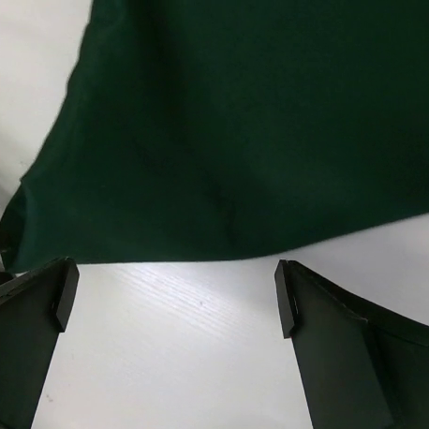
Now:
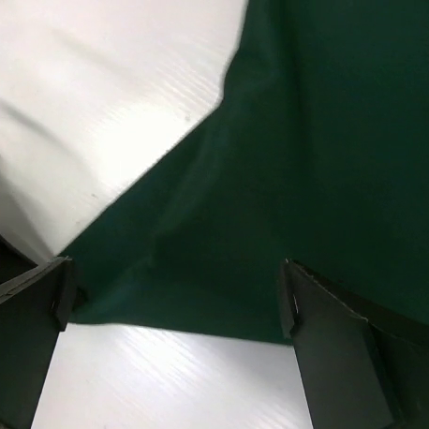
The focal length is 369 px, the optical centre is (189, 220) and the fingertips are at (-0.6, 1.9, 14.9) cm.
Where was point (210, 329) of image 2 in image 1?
[138, 256]
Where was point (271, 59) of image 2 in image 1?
[119, 4]
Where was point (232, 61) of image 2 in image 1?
[87, 27]
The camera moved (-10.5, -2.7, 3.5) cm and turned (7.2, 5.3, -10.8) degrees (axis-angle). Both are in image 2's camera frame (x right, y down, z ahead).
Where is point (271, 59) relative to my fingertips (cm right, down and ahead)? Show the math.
Match in image 1: (119, 4)
Lens distortion: small
With the camera's turn undone = (119, 4) rotated by (-7.2, -5.3, 10.8) degrees = (125, 47)
Disparity in x = 125 - 271 = -146 px
Pixels from centre = 125 - 189 = -64 px
Depth = (focal length × move right - pixels from centre × move ahead) / disparity = (369 × (-10.5) - (-64) × 3.5) / (-146) = (-3874.5 - (-224)) / (-146) = -3650.5 / (-146) = 25.0 cm
Right of the camera = (x - centre x) × depth / focal length = (271 - 189) × 25.0 / 369 = 5.6 cm
Down from the camera = (y - centre y) × depth / focal length = (59 - 220) × 25.0 / 369 = -10.9 cm
From the fingertips = (right, down, depth) - fingertips = (5.6, -10.9, 25.0) - (-0.6, 1.9, 14.9) = (6.2, -12.8, 10.1) cm
Would the fingertips close on that exact spot? no
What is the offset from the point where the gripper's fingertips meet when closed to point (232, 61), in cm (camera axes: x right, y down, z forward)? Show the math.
Match in image 1: (87, 27)
Lens distortion: small
With the camera's turn undone = (87, 27) rotated by (-7.2, -5.3, 10.8) degrees = (90, 61)
Disparity in x = 90 - 232 = -142 px
Pixels from centre = 90 - 189 = -99 px
Depth = (focal length × move right - pixels from centre × move ahead) / disparity = (369 × (-10.5) - (-99) × 3.5) / (-142) = (-3874.5 - (-346.5)) / (-142) = -3528 / (-142) = 24.8 cm
Right of the camera = (x - centre x) × depth / focal length = (232 - 189) × 24.8 / 369 = 2.9 cm
Down from the camera = (y - centre y) × depth / focal length = (61 - 220) × 24.8 / 369 = -10.7 cm
From the fingertips = (right, down, depth) - fingertips = (2.9, -10.7, 24.8) - (-0.6, 1.9, 14.9) = (3.5, -12.6, 9.9) cm
Would the fingertips close on that exact spot? no
